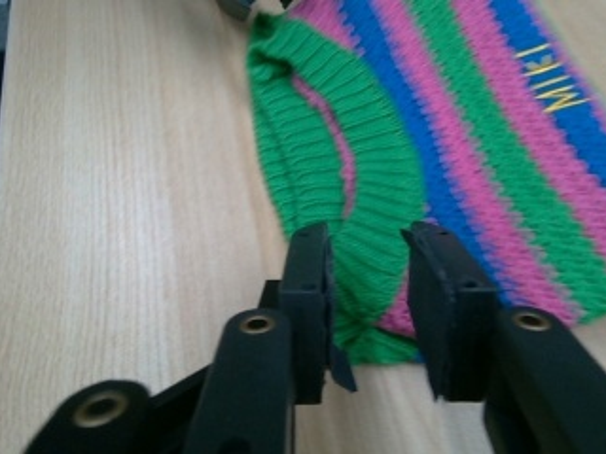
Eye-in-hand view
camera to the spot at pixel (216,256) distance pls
Approx. 14.3cm.

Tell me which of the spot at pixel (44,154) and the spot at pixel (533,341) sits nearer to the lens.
The spot at pixel (533,341).

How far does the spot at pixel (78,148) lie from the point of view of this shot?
Approx. 16.3cm.

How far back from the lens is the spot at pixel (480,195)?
Approx. 14.3cm.

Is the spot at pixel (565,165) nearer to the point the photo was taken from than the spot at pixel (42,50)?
Yes.

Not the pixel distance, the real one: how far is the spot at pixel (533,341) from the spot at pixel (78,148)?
Approx. 16.5cm.

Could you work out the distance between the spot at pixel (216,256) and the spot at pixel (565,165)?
Approx. 12.8cm.

